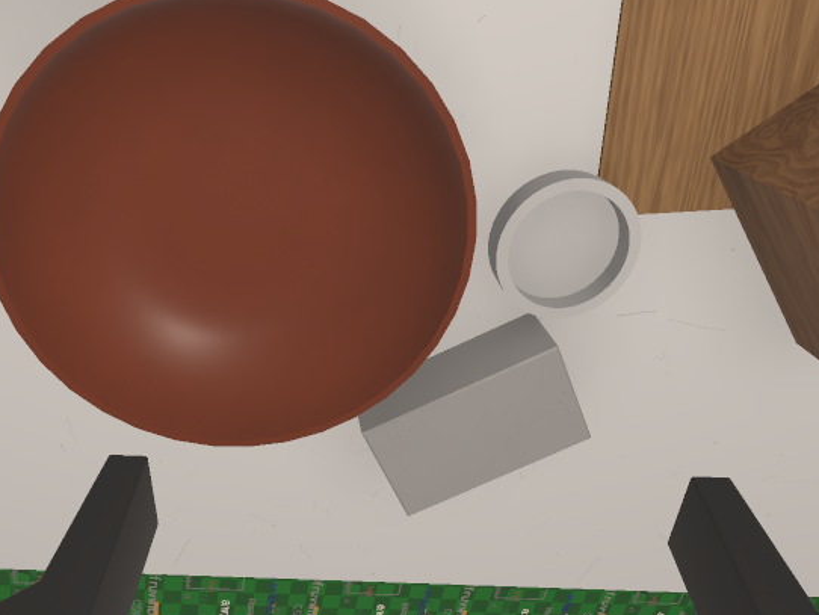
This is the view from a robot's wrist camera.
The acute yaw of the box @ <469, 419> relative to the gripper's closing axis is 26°.
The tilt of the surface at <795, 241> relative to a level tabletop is 90°.
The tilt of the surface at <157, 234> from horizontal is 2°.
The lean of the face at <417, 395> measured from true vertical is 0°.
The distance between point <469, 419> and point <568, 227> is 8.4 centimeters.
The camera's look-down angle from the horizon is 62°.
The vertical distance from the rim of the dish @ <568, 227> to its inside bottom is 0.9 centimeters.
